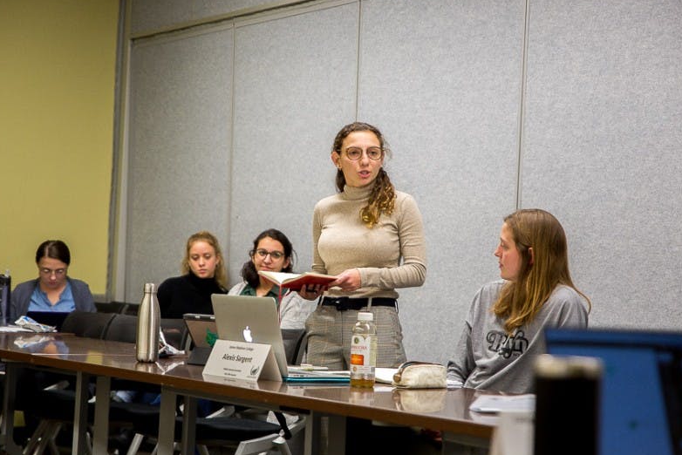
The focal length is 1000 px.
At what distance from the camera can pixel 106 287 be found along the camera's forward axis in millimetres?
8070

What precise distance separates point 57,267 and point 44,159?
1622 millimetres

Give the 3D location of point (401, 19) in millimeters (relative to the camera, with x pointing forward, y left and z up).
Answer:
(5934, -359, 1231)

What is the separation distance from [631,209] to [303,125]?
2.48 meters

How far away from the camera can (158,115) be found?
7.80 meters

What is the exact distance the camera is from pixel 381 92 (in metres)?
6.03

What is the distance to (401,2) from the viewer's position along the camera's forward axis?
5943mm

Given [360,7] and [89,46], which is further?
[89,46]

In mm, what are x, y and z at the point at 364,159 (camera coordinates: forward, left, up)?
(3719, -89, 251)

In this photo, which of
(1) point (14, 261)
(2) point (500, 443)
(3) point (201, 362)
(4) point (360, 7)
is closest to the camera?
(2) point (500, 443)

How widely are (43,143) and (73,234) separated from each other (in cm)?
76

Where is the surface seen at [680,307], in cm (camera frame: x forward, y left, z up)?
(454, -154, -36)

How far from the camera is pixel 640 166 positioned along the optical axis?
15.5ft

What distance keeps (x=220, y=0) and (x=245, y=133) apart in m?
1.07

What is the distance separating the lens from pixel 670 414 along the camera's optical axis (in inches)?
51.5

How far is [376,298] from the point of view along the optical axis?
3680mm

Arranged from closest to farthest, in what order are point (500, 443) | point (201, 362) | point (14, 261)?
point (500, 443), point (201, 362), point (14, 261)

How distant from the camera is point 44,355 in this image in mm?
3773

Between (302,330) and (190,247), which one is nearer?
(302,330)

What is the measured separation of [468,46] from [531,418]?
14.1ft

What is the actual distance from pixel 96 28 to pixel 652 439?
7.39m

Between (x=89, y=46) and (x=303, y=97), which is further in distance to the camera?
(x=89, y=46)

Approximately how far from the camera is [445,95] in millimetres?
5664
